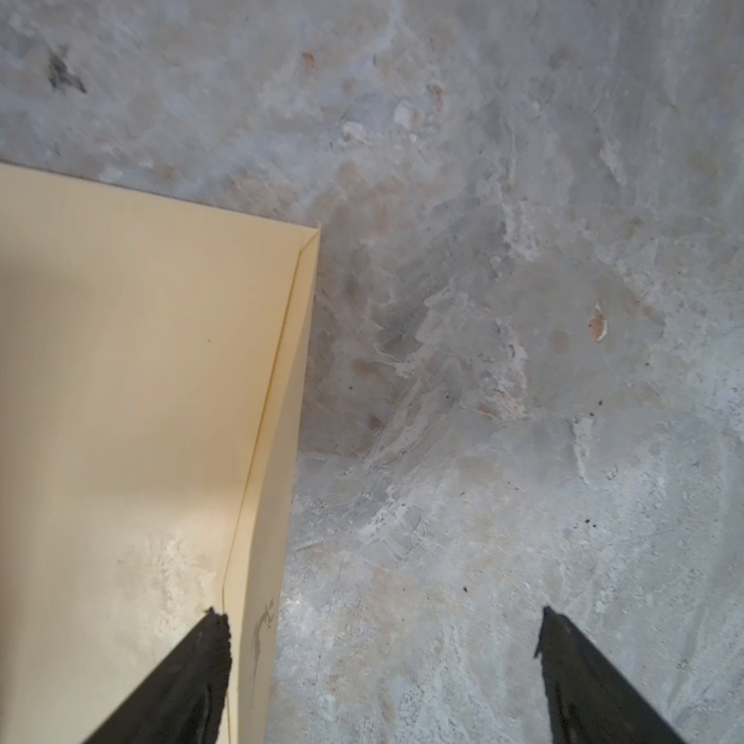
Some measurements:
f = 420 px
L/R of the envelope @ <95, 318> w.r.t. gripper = Left
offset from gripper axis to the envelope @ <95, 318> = 8 cm left, 5 cm up
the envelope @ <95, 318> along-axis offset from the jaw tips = 6 cm
